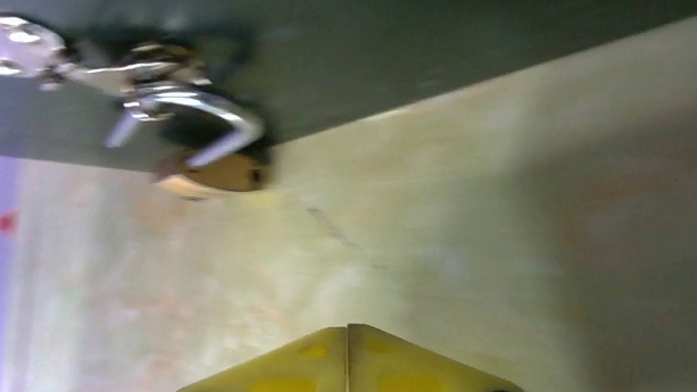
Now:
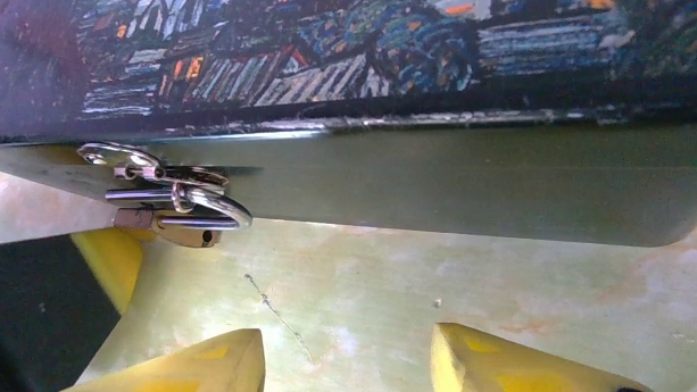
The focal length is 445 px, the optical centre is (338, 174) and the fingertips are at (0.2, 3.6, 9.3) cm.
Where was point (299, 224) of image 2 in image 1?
[354, 125]
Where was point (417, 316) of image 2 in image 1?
[540, 199]
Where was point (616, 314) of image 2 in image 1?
out of view
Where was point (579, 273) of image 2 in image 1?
out of view
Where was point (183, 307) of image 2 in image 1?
[254, 266]
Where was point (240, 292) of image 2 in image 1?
[307, 232]
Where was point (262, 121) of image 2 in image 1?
out of view
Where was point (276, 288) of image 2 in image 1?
[346, 215]
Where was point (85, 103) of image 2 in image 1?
out of view
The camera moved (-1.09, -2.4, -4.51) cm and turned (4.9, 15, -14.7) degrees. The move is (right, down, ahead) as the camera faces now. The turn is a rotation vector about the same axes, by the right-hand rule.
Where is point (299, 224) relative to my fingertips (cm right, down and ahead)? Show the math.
In image 1: (354, 125)
Lens distortion: small
Without the rotation = (354, 125) rotated by (-4.9, -15, 14.7) degrees = (245, 153)
Disparity in y = 153 - 224 = -71 px
Pixels from centre = 153 - 174 = -21 px
Depth = (focal length * move down - pixels from centre * move ahead) / disparity = (445 * (-2.4) - (-21) * (-4.51)) / (-71) = (-1068 - 94.71) / (-71) = -1162.71 / (-71) = 16.4 cm
Right of the camera = (x - centre x) * depth / focal length = (299 - 338) * 16.4 / 445 = -1.4 cm
Down from the camera = (y - centre y) * depth / focal length = (224 - 174) * 16.4 / 445 = 1.8 cm
Offset = (right, down, depth) - fingertips = (-1.4, 1.8, 16.4) - (0.2, 3.6, 9.3) = (-1.6, -1.8, 7.1) cm
Would closing now pinch that exact spot? no
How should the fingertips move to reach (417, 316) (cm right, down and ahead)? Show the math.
In image 1: (540, 199)
Lens distortion: small
Without the rotation = (540, 199) rotated by (-4.9, -15, 14.7) degrees = (398, 267)
Disparity in y = 267 - 316 = -49 px
Pixels from centre = 267 - 174 = 93 px
Depth = (focal length * move down - pixels from centre * move ahead) / disparity = (445 * (-2.4) - 93 * (-4.51)) / (-49) = (-1068 - (-419.43)) / (-49) = -648.57 / (-49) = 13.2 cm
Right of the camera = (x - centre x) * depth / focal length = (417 - 338) * 13.2 / 445 = 2.3 cm
Down from the camera = (y - centre y) * depth / focal length = (316 - 174) * 13.2 / 445 = 4.2 cm
Offset = (right, down, depth) - fingertips = (2.3, 4.2, 13.2) - (0.2, 3.6, 9.3) = (2.1, 0.6, 3.9) cm
Would closing now pinch that exact spot? no
